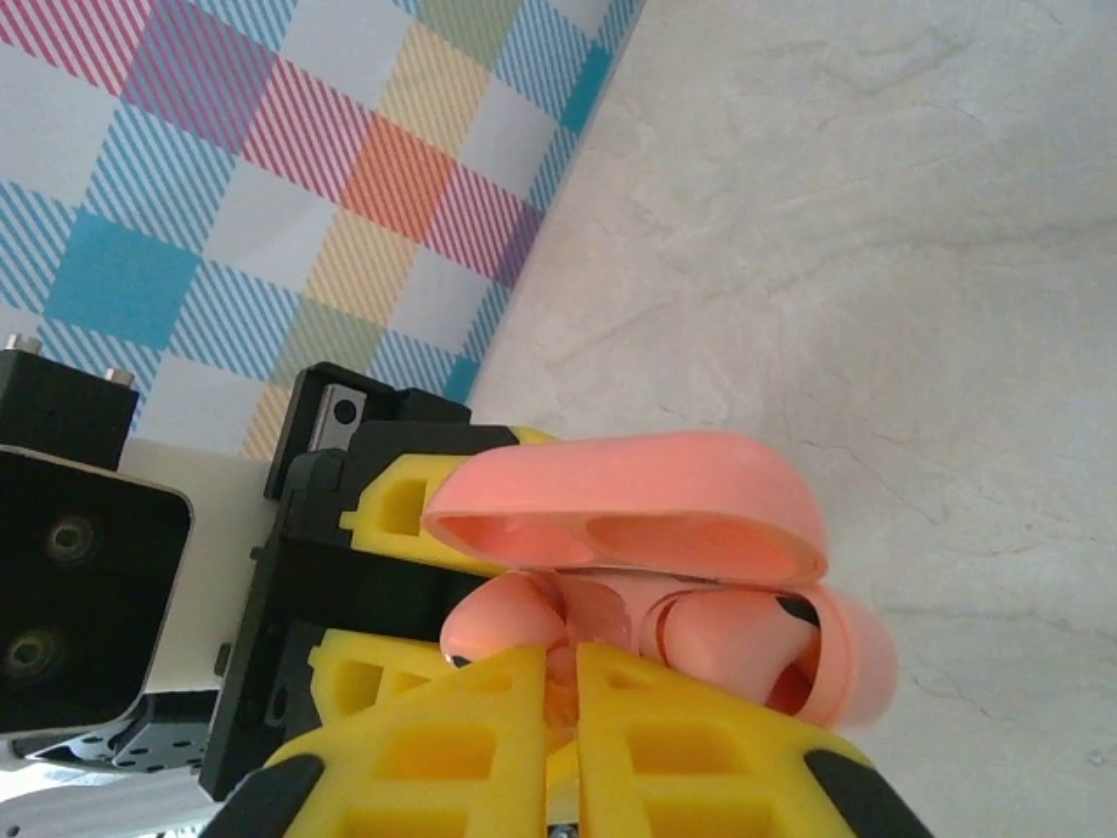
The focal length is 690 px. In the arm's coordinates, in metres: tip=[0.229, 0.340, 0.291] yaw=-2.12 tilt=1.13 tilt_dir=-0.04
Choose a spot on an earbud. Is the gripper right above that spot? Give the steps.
Earbud: at (515, 615)
Going straight down, the gripper lands at: (1079, 722)
Offset right in the image ≈ -0.005 m
Offset up in the image ≈ 0.009 m
Image right, in the arm's axes = (cos(yaw), sin(yaw)) = (cos(-2.12), sin(-2.12)) = (-0.522, -0.853)
Image up, in the arm's axes = (-sin(yaw), cos(yaw)) = (0.853, -0.522)
Move = offset right × image right + offset up × image up = -0.005 × (-0.522, -0.853) + 0.009 × (0.853, -0.522) = (0.010, 0.000) m
New position = tip + move = (0.229, 0.340) + (0.010, 0.000) = (0.239, 0.340) m
Length of the move = √(0.010² + 0.000²) = 0.010 m
Lined up (within 0.02 m)? 0.010 < 0.02, so yes
